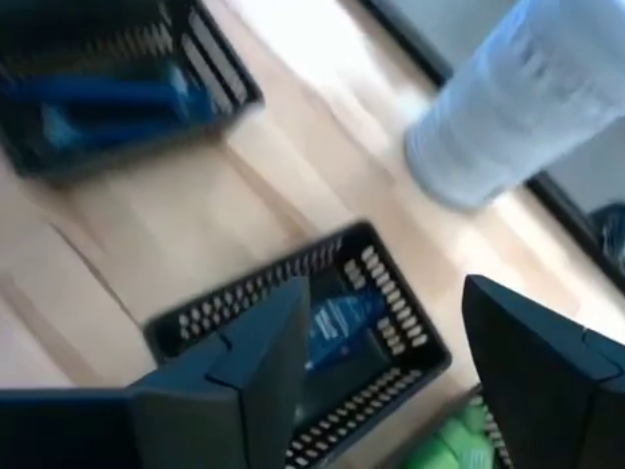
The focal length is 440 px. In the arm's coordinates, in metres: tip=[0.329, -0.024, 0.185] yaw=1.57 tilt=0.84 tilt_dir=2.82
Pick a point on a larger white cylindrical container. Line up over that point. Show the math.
Larger white cylindrical container: pixel (556, 82)
Going straight down, the gripper lands at: (268, 378)
Offset right in the picture ≈ 0.139 m
Offset up in the picture ≈ 0.166 m
Picture right, in the arm's axes = (cos(yaw), sin(yaw)) = (cos(1.57), sin(1.57)) = (0.001, 1.000)
Picture up, in the arm's axes = (-sin(yaw), cos(yaw)) = (-1.000, 0.001)
Move = offset right × picture right + offset up × picture up = 0.139 × (0.001, 1.000) + 0.166 × (-1.000, 0.001) = (-0.166, 0.139) m
Target = tip + move = (0.329, -0.024) + (-0.166, 0.139) = (0.163, 0.115) m
Length of the move = √((-0.166)² + 0.139²) = 0.217 m
Lined up to begin with (within 0.02 m)? 0.217 ≥ 0.02, so no
